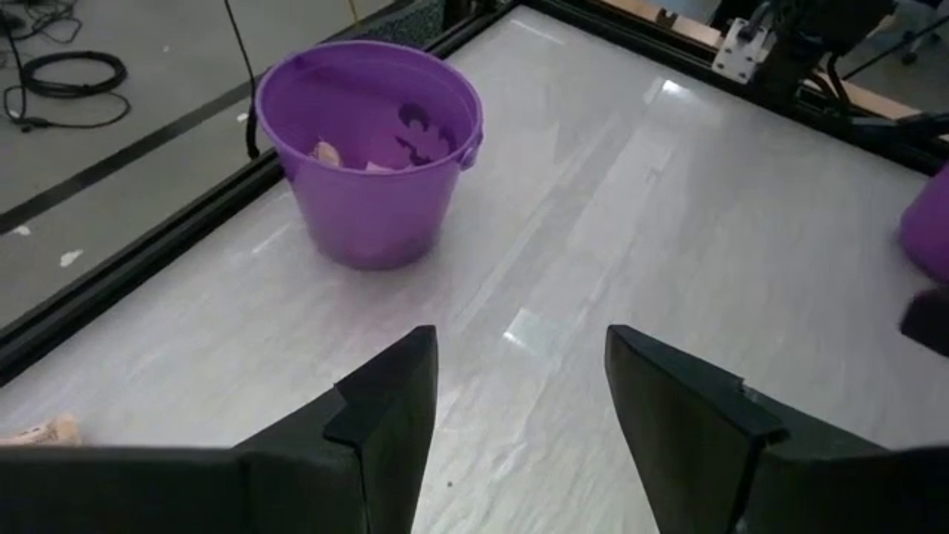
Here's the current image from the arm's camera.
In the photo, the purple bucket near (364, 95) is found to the left of the gripper.
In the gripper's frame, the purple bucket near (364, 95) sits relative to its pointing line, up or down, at 57 millimetres up.
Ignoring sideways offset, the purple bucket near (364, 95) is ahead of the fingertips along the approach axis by 316 millimetres.
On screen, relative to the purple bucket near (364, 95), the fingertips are lower.
